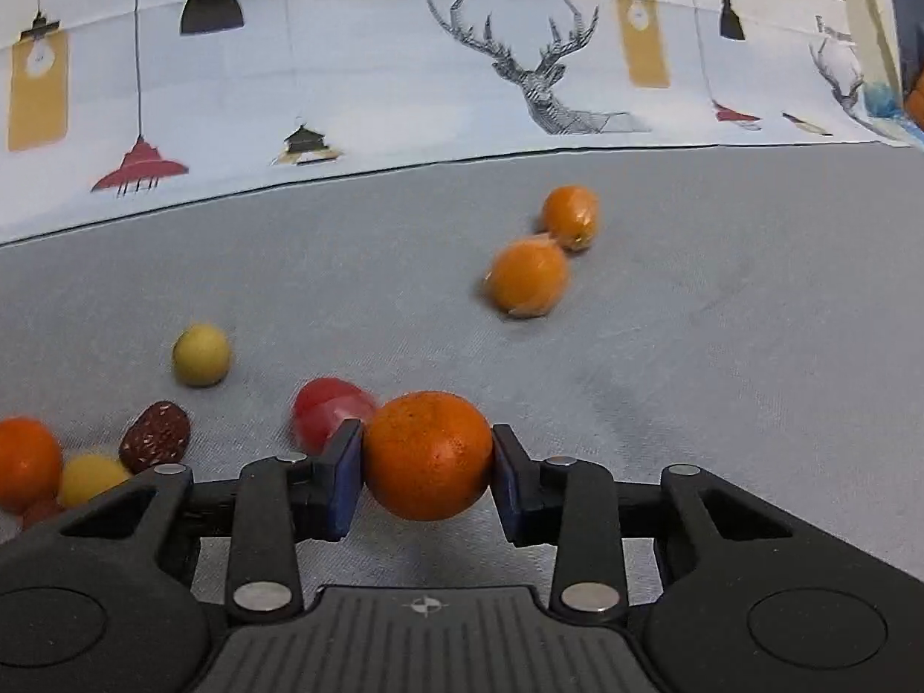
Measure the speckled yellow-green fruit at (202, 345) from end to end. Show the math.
Real span ≈ 2.5 cm
Opposite edges: (202, 323), (202, 387)
Span in pixels = 387 - 323 = 64 px
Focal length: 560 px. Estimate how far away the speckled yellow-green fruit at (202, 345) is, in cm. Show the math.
Distance from the camera = focal length × real span / span in pixels = 560 × 2.5 / 64 = 21.9 cm
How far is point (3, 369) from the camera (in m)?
0.207
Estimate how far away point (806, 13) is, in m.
0.609
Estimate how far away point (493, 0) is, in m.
0.478
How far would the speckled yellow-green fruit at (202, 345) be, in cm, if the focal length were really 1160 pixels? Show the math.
Distance from the camera = focal length × real span / span in pixels = 1160 × 2.5 / 64 = 45.3 cm
